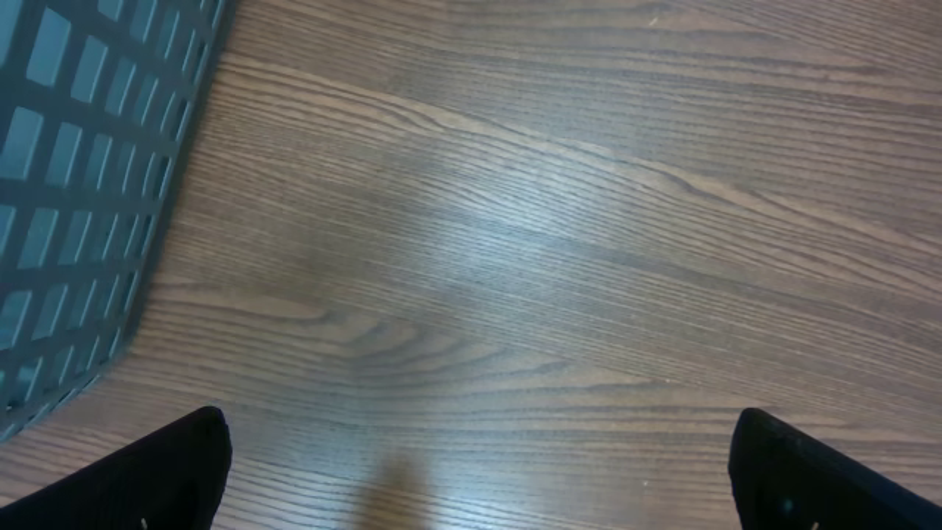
**Question:** Could you estimate how far the grey plastic basket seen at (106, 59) is from the fingertips of the gripper?
1: 13 cm
2: 22 cm
3: 4 cm
4: 7 cm
**Answer:** 2

